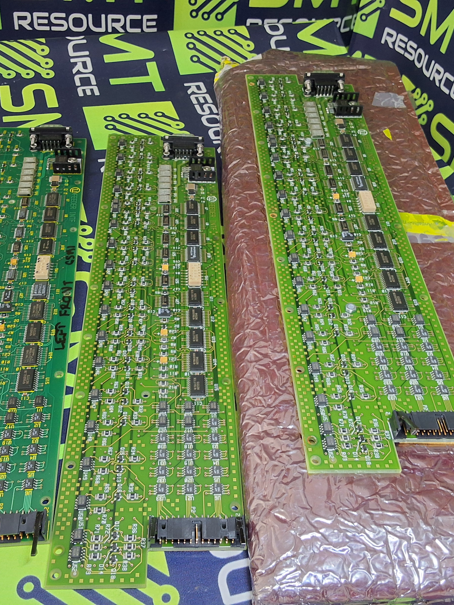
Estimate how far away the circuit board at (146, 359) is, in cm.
38.1
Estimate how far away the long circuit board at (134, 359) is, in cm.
38.1
